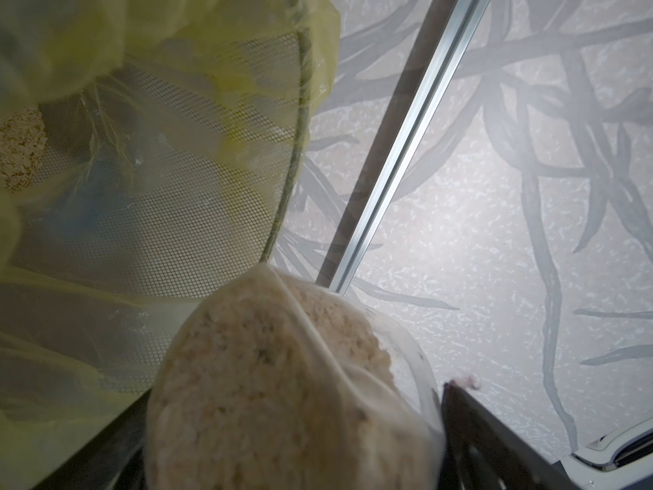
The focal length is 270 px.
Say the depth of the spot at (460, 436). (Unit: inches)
3.2 in
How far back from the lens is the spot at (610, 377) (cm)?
48.6 cm
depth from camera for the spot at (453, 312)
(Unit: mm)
496 mm
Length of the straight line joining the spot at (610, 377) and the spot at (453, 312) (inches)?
10.4 in
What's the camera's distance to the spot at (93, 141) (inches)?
10.0 in
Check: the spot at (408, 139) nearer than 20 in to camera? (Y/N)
Y
